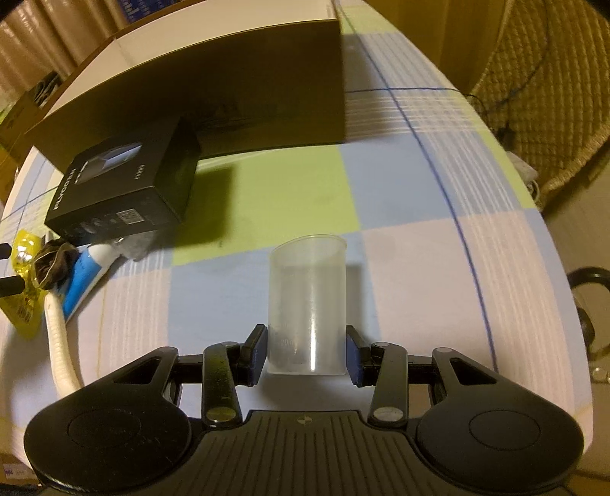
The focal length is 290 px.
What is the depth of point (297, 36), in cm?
14.1
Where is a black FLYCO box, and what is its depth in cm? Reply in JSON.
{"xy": [128, 185], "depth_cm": 15.5}
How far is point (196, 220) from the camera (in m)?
0.228
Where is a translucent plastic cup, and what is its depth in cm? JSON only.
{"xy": [308, 266], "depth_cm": 13.9}
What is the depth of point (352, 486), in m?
0.037
